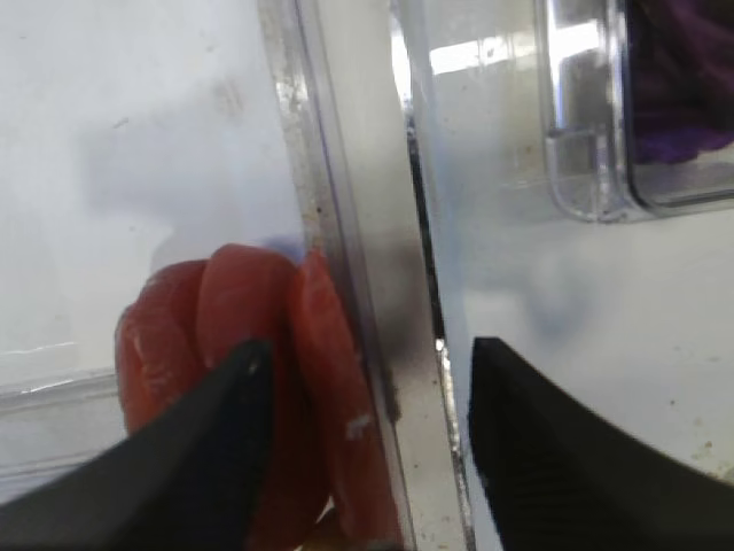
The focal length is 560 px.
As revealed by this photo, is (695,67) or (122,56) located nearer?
(695,67)

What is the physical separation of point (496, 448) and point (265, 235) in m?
0.100

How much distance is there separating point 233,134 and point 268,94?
16 mm

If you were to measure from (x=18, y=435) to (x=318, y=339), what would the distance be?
0.136 metres

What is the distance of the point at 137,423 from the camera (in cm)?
12.3

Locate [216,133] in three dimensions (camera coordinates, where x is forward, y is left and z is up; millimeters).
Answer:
(169, 46, 34)

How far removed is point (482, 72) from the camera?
0.161 meters

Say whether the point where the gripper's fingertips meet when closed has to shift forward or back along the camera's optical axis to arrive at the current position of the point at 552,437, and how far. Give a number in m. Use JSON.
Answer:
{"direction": "back", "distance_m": 0.044}

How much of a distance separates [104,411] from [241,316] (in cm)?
8.8

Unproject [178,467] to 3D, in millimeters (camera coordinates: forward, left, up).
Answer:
(71, 24, -27)

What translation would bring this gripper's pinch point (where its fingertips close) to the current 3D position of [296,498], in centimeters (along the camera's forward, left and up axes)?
(0.9, 1.8, -3.0)

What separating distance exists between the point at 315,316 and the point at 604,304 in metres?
0.099

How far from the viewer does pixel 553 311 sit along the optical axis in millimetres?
173

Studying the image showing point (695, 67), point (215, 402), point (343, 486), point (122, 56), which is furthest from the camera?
point (122, 56)

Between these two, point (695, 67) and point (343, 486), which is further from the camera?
point (695, 67)

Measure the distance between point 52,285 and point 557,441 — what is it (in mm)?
164

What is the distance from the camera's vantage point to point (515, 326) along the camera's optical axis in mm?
175

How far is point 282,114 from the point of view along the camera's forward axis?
0.547 ft

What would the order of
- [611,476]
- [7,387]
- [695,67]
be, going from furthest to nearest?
[7,387], [695,67], [611,476]

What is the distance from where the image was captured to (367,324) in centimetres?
17.8

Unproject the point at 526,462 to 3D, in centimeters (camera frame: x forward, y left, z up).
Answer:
(8.5, -2.4, -3.2)

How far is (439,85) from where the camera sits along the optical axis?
0.531ft

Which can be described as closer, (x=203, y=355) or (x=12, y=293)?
(x=203, y=355)

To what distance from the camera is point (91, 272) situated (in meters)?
0.179

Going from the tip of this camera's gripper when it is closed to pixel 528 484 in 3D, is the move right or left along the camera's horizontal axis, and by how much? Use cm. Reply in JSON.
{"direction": "right", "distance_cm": 2.3}

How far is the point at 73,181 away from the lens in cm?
17.4

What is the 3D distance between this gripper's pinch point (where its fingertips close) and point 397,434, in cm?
7.3
